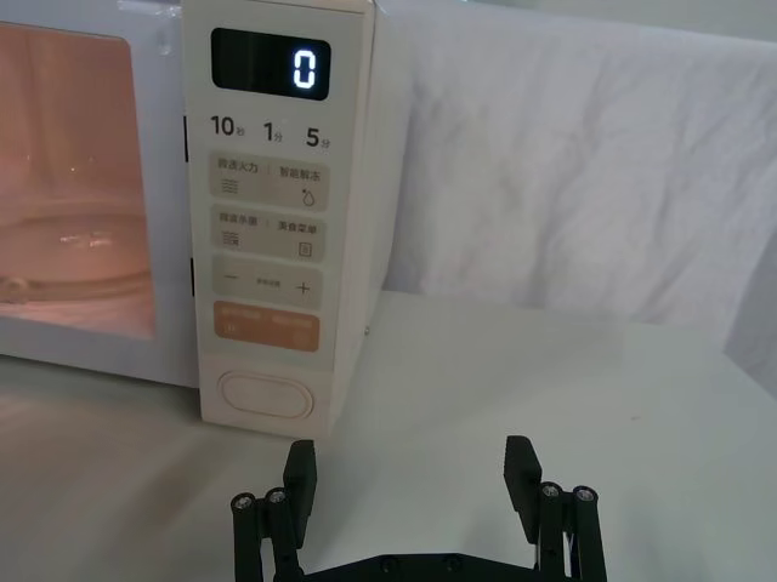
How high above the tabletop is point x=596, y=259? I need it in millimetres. 46
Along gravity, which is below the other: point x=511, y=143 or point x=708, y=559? point x=708, y=559
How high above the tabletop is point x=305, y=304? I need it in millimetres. 103
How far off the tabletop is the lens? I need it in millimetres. 216
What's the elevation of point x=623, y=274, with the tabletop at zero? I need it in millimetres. 33
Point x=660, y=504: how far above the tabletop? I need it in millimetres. 0
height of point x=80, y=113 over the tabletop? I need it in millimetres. 141
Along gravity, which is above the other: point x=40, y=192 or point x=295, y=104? point x=295, y=104
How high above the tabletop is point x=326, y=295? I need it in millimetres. 110
